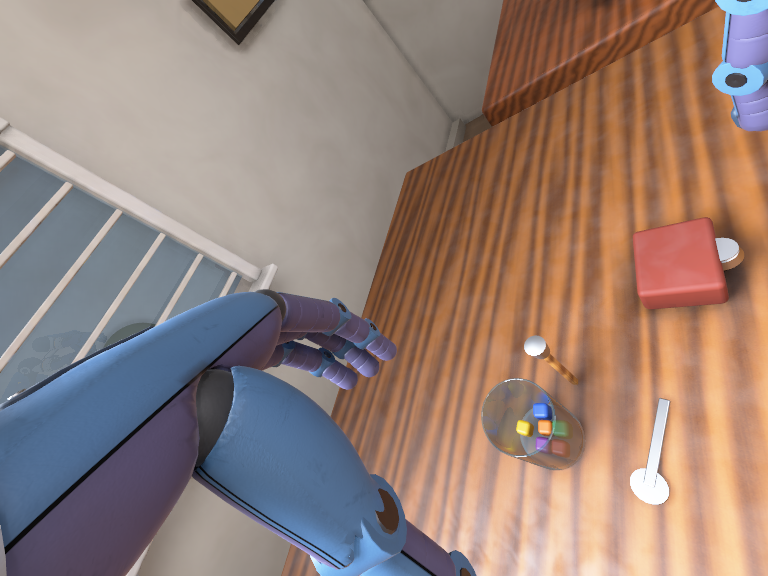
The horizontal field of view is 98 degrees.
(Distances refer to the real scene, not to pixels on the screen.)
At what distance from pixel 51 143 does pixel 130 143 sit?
0.198 m

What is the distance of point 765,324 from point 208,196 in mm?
1483

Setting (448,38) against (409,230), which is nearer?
(409,230)

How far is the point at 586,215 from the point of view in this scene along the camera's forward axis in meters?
0.645

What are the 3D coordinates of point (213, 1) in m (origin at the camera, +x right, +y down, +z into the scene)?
(-0.675, -1.134, 1.310)

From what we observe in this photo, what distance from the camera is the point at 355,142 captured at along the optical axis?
1.871 m

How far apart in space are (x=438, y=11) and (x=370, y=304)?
6.866 ft

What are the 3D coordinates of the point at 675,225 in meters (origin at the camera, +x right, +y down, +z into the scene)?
(0.422, -0.090, 0.478)

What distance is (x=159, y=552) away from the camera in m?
1.012

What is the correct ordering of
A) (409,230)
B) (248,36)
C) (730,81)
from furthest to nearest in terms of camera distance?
1. (248,36)
2. (409,230)
3. (730,81)

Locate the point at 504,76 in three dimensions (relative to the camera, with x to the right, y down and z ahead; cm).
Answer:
(39.1, -68.6, 107.4)

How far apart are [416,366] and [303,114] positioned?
1.448m

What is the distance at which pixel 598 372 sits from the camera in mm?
502

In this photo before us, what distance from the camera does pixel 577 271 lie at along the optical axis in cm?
60.3

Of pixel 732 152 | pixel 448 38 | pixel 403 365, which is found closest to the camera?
pixel 732 152

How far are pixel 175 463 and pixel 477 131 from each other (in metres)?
2.820

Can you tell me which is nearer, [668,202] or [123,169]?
[668,202]

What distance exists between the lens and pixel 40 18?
1.003 meters

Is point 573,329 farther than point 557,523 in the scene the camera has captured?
Yes

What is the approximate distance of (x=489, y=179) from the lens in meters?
0.904

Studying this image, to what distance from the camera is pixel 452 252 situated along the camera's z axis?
86.3cm

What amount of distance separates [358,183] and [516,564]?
67.53 inches

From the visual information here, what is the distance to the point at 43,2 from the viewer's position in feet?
3.326
